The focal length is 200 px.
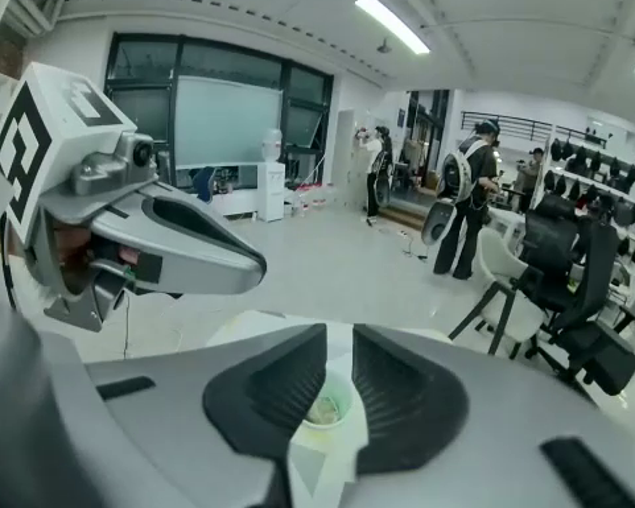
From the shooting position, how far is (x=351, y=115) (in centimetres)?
276.7

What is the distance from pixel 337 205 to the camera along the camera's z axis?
11.916 ft

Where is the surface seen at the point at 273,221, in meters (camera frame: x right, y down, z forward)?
(-0.665, -0.492, 2.970)

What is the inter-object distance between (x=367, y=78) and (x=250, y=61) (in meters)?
2.197

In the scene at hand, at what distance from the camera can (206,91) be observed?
207.0 centimetres

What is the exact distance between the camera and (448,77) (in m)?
2.204

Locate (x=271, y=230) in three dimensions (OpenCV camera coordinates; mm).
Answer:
(-627, -314, 2661)

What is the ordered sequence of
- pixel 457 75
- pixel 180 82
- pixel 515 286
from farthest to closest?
pixel 457 75 → pixel 180 82 → pixel 515 286

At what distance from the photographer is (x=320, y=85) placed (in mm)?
2952

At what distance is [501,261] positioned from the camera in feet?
3.025

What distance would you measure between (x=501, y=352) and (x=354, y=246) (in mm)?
1817

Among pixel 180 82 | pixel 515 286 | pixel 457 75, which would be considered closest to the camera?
pixel 515 286

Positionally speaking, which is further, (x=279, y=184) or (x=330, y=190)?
(x=330, y=190)

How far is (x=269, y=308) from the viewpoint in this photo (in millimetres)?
1478

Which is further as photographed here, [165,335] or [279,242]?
[279,242]

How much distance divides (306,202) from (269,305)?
2.126 m

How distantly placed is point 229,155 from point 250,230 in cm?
127.9

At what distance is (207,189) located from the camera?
213.2 centimetres

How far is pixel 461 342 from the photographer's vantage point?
1142 millimetres

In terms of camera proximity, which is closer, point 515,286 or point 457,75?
point 515,286

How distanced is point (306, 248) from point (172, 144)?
229.2cm

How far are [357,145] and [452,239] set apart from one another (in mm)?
2262

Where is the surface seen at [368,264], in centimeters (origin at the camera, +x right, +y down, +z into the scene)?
(54.4, 11.8, 206.6)
